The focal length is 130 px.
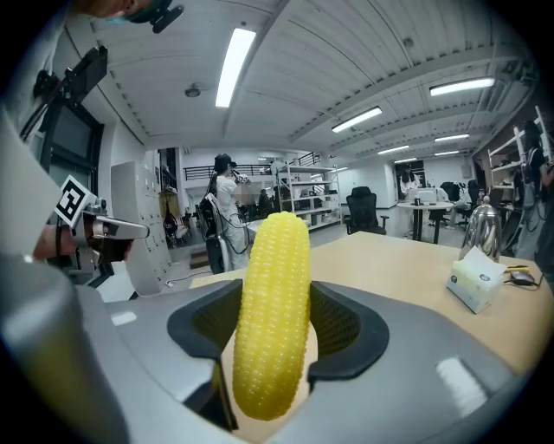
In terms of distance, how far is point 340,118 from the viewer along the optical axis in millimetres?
2389

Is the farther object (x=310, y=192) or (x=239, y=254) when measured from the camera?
(x=310, y=192)

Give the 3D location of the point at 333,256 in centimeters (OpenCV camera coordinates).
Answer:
(25.1, 18.0, 54.7)

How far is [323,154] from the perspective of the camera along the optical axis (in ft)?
13.902

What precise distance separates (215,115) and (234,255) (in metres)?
2.607

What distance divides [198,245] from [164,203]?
4.410ft

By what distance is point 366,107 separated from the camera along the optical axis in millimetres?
1945

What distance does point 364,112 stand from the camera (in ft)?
5.787

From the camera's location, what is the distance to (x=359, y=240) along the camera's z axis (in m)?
0.659

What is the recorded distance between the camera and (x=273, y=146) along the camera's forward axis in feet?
11.439

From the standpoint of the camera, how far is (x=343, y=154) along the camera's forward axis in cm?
455.6

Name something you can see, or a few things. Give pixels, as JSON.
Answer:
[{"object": "tissue box", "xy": [475, 282]}, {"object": "corn cob", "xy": [272, 311]}]

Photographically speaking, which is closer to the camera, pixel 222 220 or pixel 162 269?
pixel 222 220

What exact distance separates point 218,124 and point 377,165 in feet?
17.951

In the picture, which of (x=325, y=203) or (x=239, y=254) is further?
(x=325, y=203)

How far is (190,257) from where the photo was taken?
251.4cm

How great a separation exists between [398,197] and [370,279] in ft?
21.489

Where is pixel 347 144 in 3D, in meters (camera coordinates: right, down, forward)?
(2.347, -2.425, 3.766)
